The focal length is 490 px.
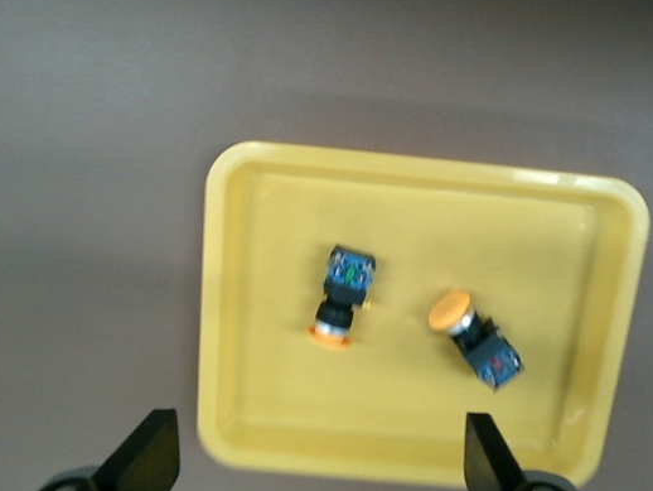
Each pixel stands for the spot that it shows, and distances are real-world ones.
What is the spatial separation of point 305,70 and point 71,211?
0.219 metres

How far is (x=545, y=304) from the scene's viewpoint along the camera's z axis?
1.296 ft

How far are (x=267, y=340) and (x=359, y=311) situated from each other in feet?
0.267

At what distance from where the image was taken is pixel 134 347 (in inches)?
16.63

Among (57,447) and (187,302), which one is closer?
(187,302)

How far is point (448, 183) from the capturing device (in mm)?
377

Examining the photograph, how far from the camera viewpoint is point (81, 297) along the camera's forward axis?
16.42 inches

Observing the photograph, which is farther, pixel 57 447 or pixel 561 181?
pixel 57 447

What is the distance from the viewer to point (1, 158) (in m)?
0.400

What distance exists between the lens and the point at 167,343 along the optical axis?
0.420m

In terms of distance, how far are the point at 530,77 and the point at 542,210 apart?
0.103 m

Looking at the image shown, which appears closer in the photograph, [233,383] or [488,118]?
[488,118]

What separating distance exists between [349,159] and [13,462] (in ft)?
1.314

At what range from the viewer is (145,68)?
38.0cm

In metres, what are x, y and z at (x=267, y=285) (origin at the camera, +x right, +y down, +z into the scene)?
(-0.047, 0.033, 0.405)

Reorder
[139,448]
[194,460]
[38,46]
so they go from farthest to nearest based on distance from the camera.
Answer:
[194,460] > [38,46] > [139,448]

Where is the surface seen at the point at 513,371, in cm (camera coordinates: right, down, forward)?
(14.9, 10.0, 37.8)

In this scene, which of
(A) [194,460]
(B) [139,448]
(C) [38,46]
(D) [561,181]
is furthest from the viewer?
(A) [194,460]

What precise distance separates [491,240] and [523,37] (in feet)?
0.515

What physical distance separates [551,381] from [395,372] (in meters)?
0.136

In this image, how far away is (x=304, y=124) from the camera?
38.0cm

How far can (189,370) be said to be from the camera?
42.3 centimetres

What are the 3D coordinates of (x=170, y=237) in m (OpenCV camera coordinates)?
(-0.125, -0.006, 0.403)
